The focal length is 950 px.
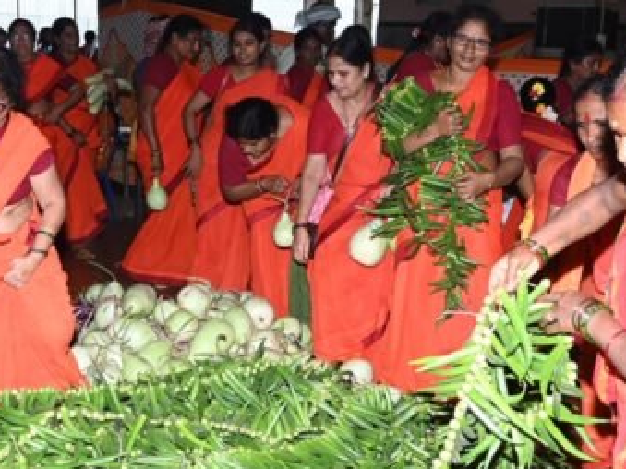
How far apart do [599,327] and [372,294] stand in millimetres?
2450

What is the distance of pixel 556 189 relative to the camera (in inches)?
143

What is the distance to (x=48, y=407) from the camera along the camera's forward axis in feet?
6.31

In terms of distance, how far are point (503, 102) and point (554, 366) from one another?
8.38 feet

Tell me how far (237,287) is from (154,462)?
403 centimetres

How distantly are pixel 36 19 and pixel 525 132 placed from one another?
24.4m

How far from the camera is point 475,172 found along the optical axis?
396cm

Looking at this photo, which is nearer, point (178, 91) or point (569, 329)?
point (569, 329)

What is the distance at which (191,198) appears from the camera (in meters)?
6.48

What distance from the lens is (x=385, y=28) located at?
24109 millimetres

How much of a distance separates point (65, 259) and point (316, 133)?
3.47m

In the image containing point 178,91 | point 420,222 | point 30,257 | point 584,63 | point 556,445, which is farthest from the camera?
point 178,91

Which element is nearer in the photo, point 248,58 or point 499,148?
point 499,148

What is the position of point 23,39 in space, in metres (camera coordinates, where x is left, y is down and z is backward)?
(2.12, -1.42, -6.92)

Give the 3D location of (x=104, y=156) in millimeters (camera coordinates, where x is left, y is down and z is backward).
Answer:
(1976, -741, -8933)

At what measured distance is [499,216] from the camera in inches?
166

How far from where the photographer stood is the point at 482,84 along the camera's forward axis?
4.08 m

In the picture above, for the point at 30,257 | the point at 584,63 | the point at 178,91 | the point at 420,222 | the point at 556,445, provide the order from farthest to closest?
the point at 178,91 > the point at 584,63 > the point at 420,222 > the point at 30,257 > the point at 556,445

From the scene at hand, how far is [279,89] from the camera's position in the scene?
567cm

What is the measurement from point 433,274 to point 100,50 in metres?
5.49

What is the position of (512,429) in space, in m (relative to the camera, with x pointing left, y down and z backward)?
(-0.33, 0.33, -1.58)

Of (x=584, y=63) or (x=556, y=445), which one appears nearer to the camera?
(x=556, y=445)

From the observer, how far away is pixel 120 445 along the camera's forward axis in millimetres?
1740
